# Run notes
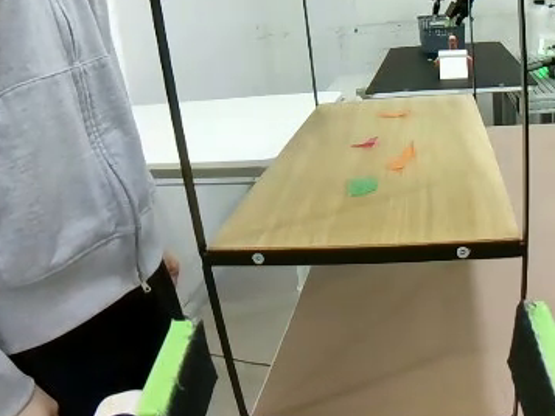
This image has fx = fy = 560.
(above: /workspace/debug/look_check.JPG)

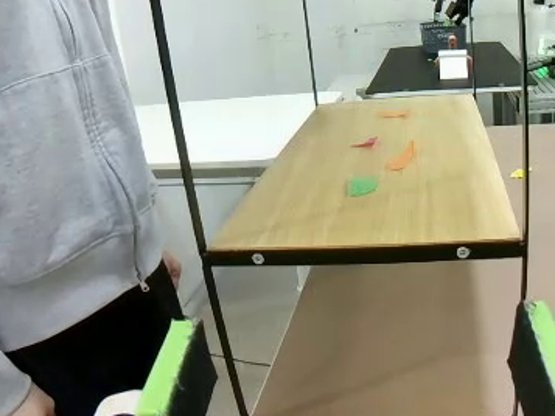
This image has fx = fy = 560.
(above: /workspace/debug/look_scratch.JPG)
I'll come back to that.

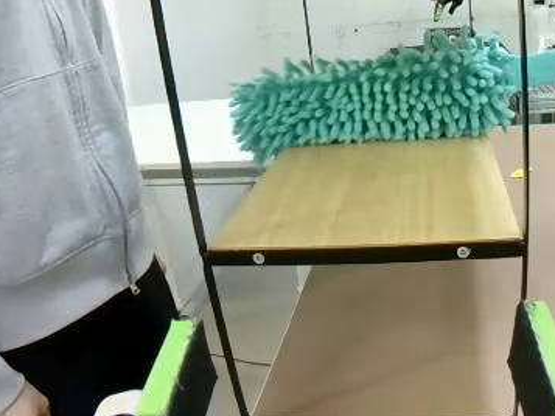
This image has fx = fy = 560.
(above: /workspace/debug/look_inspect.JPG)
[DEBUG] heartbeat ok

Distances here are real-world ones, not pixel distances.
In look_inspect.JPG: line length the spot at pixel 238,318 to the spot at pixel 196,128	95.4 cm
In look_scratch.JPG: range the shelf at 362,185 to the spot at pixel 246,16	295.8 cm
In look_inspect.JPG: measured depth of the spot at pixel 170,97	32.1 cm
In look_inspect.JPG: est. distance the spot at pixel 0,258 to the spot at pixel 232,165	56.3 cm
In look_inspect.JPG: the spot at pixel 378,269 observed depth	61.7 cm
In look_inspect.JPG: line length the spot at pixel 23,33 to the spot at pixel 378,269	44.8 cm
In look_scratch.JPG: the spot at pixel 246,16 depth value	315.6 cm
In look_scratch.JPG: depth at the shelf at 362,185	42.4 cm
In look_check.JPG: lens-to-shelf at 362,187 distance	42.0 cm
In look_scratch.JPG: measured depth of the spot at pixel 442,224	34.1 cm
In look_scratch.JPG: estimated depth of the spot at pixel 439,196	38.2 cm
